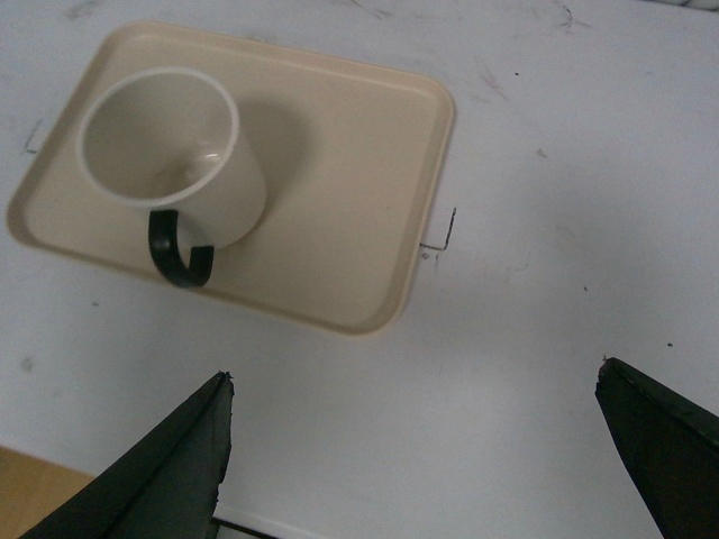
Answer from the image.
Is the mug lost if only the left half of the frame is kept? No.
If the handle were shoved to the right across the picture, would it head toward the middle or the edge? The middle.
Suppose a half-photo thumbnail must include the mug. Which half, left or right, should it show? Left.
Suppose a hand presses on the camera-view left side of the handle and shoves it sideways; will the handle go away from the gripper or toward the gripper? Toward the gripper.
